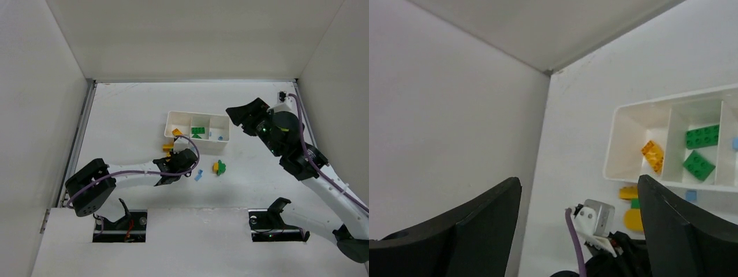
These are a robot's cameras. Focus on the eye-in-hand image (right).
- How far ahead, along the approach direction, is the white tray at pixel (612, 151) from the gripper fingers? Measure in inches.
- 9.5 inches
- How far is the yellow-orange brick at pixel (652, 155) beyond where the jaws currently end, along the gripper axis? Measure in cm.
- 23.8 centimetres
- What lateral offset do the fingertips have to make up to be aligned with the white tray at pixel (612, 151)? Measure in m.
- right by 0.051 metres
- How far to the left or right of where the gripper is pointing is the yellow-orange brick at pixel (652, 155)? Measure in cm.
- right by 12.8 centimetres
